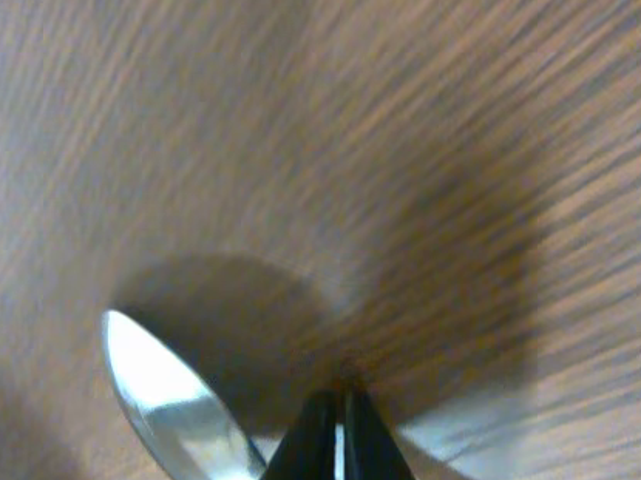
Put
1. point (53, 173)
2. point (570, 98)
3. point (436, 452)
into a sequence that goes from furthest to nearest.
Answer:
point (53, 173), point (436, 452), point (570, 98)

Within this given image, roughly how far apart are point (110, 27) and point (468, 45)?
64 mm

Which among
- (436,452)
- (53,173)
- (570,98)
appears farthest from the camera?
(53,173)

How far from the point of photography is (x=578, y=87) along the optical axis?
0.060 m

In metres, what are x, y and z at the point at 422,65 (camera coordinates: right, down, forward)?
(0.014, -0.024, 0.067)

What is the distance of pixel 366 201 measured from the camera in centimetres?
7.9

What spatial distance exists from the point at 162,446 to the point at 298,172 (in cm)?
8.4

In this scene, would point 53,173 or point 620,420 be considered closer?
point 620,420

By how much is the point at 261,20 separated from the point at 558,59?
0.043 metres

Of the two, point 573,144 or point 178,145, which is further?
point 178,145

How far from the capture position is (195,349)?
0.365 feet

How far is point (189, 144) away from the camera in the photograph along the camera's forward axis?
0.298 feet

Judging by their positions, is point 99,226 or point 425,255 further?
point 99,226

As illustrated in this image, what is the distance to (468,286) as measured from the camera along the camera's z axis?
2.99 inches

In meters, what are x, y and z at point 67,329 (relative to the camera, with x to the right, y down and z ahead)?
(-0.066, 0.023, 0.133)

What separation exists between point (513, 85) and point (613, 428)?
0.173 feet

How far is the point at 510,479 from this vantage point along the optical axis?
8.6 centimetres

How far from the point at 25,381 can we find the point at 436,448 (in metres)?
0.127

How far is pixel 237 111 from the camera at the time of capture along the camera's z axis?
0.084 meters

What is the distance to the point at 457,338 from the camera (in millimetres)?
80

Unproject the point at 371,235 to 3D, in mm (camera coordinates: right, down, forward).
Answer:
(8, -1, 80)

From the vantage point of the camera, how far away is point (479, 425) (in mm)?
84

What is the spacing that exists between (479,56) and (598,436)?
59mm
